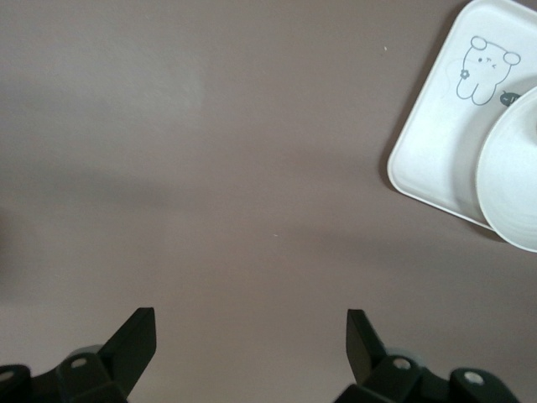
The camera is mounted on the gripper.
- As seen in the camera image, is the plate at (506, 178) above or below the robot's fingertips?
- The plate at (506, 178) appears above the robot's fingertips in the camera image.
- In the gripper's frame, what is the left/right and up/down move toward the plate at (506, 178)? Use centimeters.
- Go 28.9 cm to the right and 7.4 cm up.
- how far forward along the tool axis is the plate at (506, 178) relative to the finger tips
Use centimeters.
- I'd say 22.6 cm.
